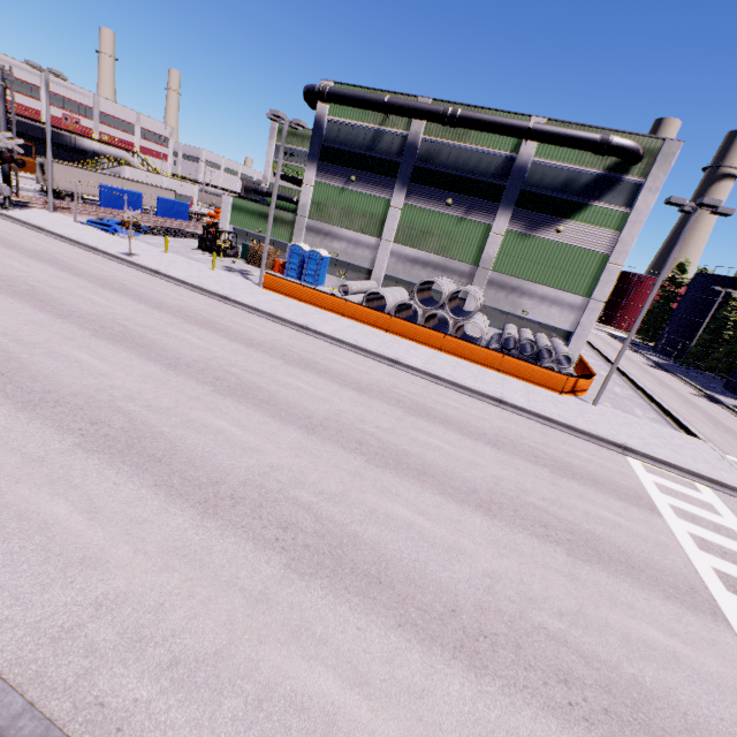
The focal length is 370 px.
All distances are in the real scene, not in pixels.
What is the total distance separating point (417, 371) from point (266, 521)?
11.4 meters

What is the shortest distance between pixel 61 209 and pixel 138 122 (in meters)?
54.9

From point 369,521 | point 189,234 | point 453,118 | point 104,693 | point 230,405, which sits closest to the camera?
point 104,693

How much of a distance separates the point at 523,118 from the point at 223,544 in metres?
30.0

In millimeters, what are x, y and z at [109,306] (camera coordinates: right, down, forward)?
(-10403, -2479, 14828)

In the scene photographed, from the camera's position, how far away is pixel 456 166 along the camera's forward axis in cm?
2694

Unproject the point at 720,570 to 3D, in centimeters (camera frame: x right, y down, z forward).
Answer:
(875, 503, 916)

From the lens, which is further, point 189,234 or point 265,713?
point 189,234

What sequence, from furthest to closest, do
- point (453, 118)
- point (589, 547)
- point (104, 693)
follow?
point (453, 118)
point (589, 547)
point (104, 693)

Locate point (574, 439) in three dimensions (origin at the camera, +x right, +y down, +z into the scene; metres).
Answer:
(8.22, 2.83, 14.73)

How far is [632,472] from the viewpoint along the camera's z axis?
43.4 ft

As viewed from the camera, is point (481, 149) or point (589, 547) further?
point (481, 149)

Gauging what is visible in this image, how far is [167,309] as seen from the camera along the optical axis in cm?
1639

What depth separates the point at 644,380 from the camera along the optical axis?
3147 cm

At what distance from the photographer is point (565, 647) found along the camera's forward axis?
608 centimetres

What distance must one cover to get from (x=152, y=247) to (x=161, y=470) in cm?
2606

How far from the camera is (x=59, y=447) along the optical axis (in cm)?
722

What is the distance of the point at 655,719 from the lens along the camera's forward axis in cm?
539

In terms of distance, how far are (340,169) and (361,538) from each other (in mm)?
29930

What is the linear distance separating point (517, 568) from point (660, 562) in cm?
427

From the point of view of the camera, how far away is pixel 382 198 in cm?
2919

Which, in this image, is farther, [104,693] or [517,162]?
[517,162]

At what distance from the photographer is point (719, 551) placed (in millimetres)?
9977
